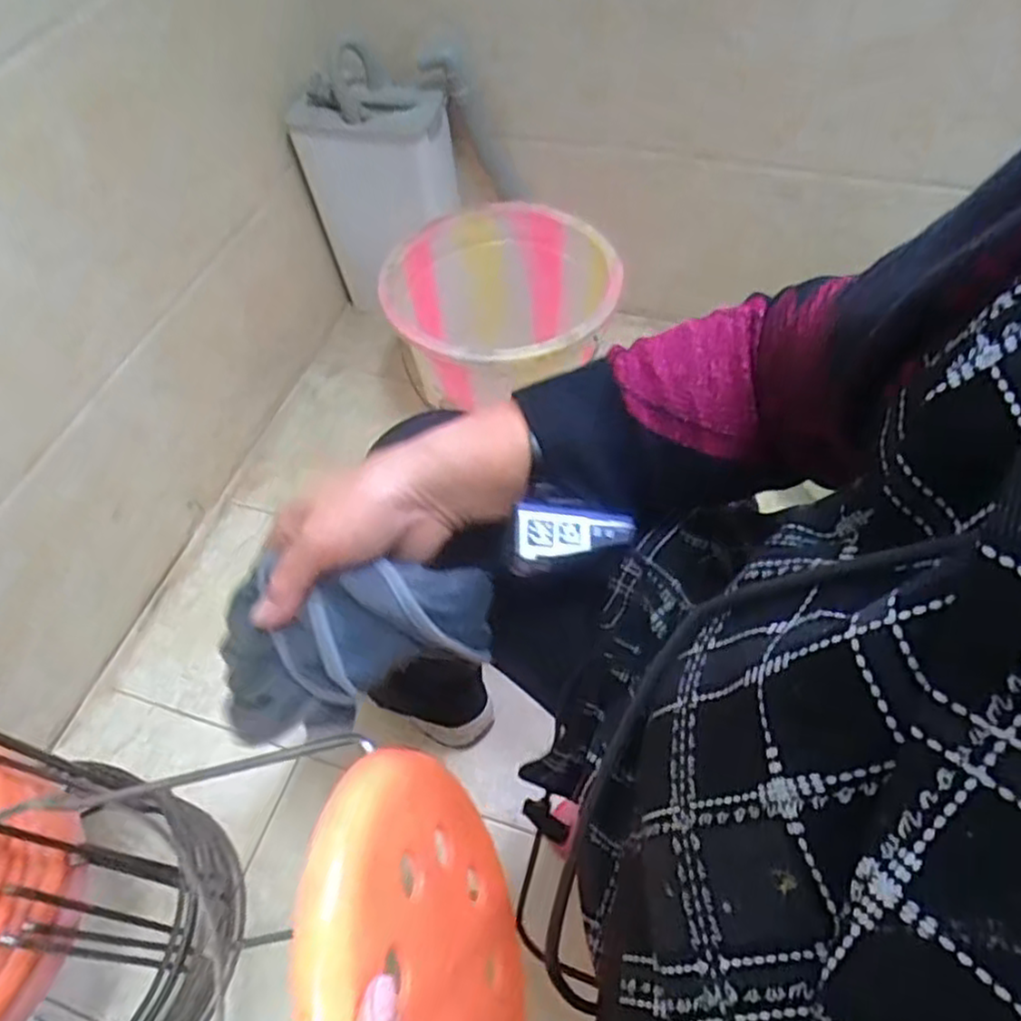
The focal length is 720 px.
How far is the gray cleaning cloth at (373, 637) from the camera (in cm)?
42.4
